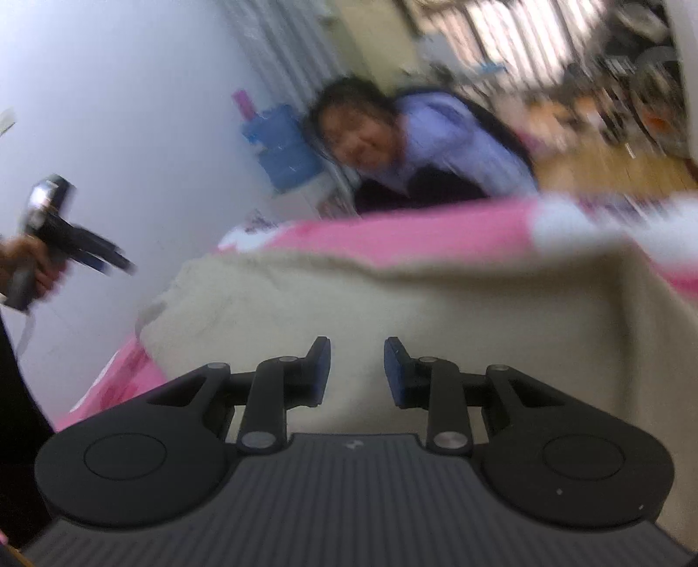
How much is the distance from the beige garment at x=392, y=297 to point x=456, y=80, in centimetres? A rough figure will do. Don't use digits.
one hundred sixty-one centimetres
Need depth of the beige garment at x=392, y=297 from the camera. I need it in centimetres. A rough figure will do. Don't use digits.
twenty-seven centimetres
does point x=336, y=466 sit further than 7.9 centimetres away from the lens
no
Measure point x=236, y=121 to point x=516, y=19, straight line. I need it in centimetres. A rough figure will do. Don't use digits.
two hundred twenty-eight centimetres
closer to camera: point x=236, y=121 or point x=181, y=104?
point x=181, y=104
Of point x=516, y=19 and point x=456, y=80, which has the smaller depth?
point x=456, y=80
How far does point x=271, y=313 lie from the point of view of this shot, in centimetres? A rough figure will do. Don't use digits.
thirty-three centimetres
How far away from the viewer does point x=121, y=59 sit, in centimetres? A rough figure will do. Don't use digits.
ninety-two centimetres
